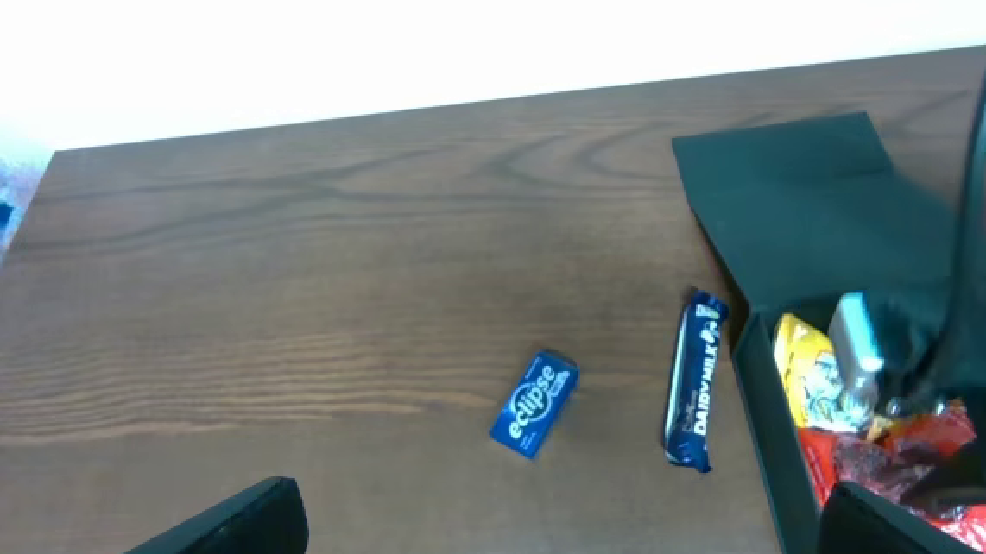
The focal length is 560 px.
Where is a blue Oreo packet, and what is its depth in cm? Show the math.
Position in the image: (527, 416)
Endpoints: (510, 446), (563, 357)
Span in pixels = √((563 - 510)² + (446 - 357)²) = 104 px
Actual span ≈ 8.0 cm
Distance from the camera = focal length × actual span / span in pixels = 560 × 8.0 / 104 = 43.1 cm
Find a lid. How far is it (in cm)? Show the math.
Position in the image: (822, 226)
Endpoints: (702, 226), (925, 191)
Span in pixels = √((925 - 702)² + (226 - 191)²) = 226 px
Actual span ≈ 20.5 cm
Distance from the camera = focal length × actual span / span in pixels = 560 × 20.5 / 226 = 50.8 cm
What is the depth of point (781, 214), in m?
0.498
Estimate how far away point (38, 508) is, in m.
0.453
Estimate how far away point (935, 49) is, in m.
0.609
